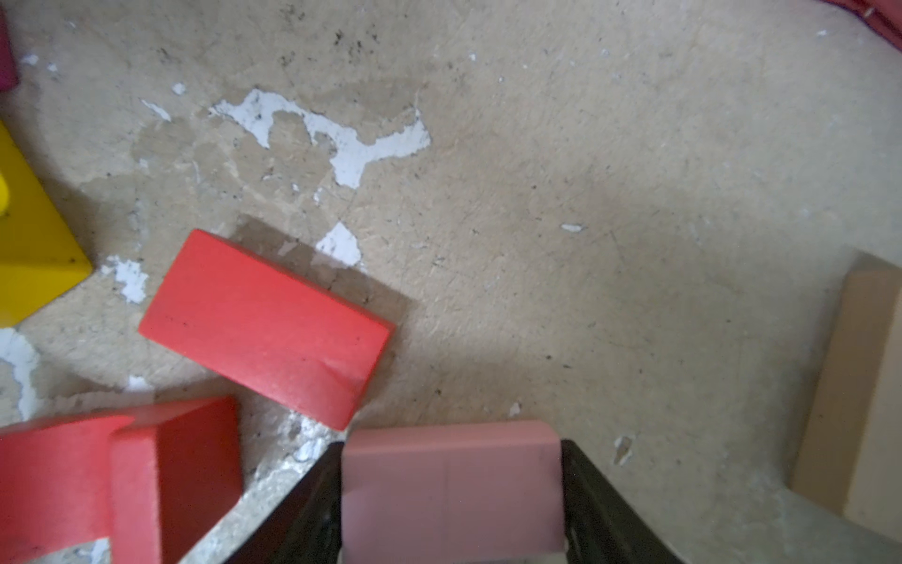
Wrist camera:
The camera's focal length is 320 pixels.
> Please tell me how long the red block at (236, 312) is. Answer in meters.
0.060 m
> what depth is the pink block at (452, 492) at
Answer in meters.
0.080 m
> What's the camera's distance to the red block at (236, 312) in meters?
0.086 m
